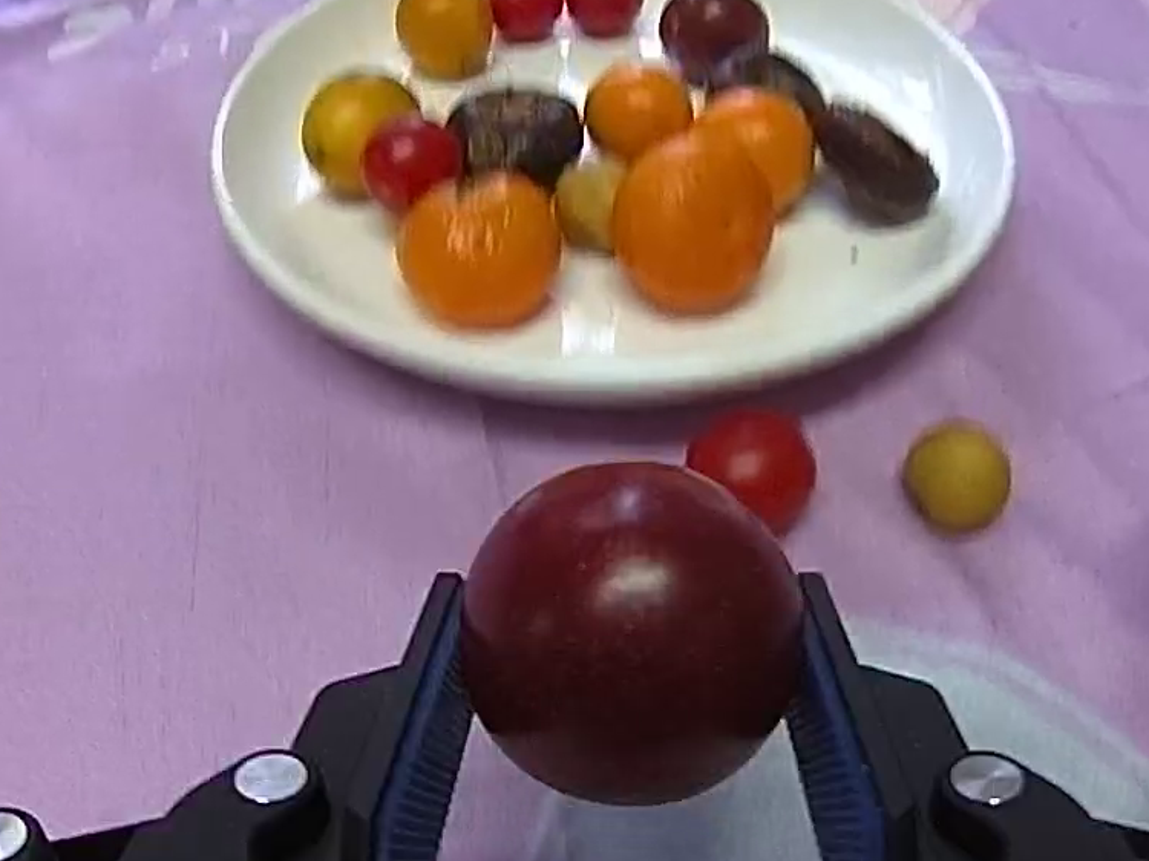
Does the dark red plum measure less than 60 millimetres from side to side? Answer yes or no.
Yes.

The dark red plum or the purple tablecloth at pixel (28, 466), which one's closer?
The dark red plum.

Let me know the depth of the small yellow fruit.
212 millimetres.

